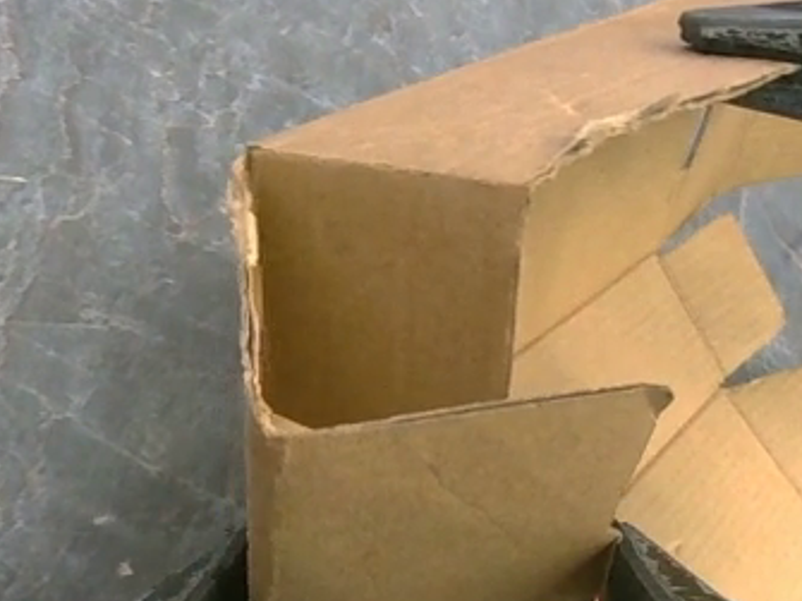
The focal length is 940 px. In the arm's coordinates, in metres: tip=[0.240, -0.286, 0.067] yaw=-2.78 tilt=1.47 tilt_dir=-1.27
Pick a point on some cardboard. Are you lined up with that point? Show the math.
Cardboard: pixel (439, 463)
Where the gripper would land if lowered straight down: (426, 551)
Error right in the image: about -0.019 m
Error up in the image: about -0.009 m, ignoring height (the point only appears above the landing spot because of the viewpoint)
Image right, in the arm's axes = (cos(yaw), sin(yaw)) = (cos(-2.78), sin(-2.78)) = (-0.935, -0.354)
Image up, in the arm's axes = (-sin(yaw), cos(yaw)) = (0.354, -0.935)
Move = error right * image right + error up * image up = -0.019 * (-0.935, -0.354) + (-0.009) * (0.354, -0.935) = (0.015, 0.015) m
Goal = tip + move = (0.240, -0.286) + (0.015, 0.015) = (0.255, -0.271) m
Distance to move = sqrt(0.015^2 + 0.015^2) = 0.021 m
Lined up (within 0.02 m)? 0.021 >= 0.02, so no
